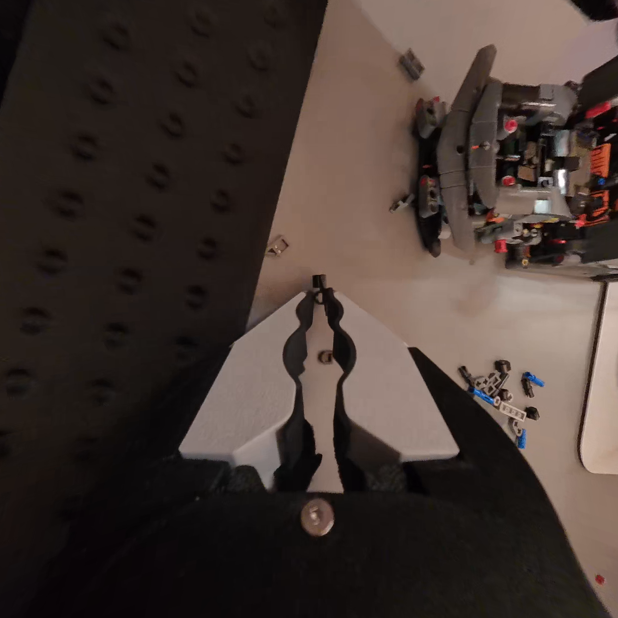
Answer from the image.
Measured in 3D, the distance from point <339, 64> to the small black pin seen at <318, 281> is 0.126 m.
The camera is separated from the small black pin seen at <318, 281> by 0.151 m.
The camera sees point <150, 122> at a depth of 0.117 m.
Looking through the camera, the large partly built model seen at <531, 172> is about 0.174 m away.
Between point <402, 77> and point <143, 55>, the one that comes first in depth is point <143, 55>.
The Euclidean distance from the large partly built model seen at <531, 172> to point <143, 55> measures 0.210 m.
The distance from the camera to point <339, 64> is 0.167 m.
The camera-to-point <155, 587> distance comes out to 0.041 m.
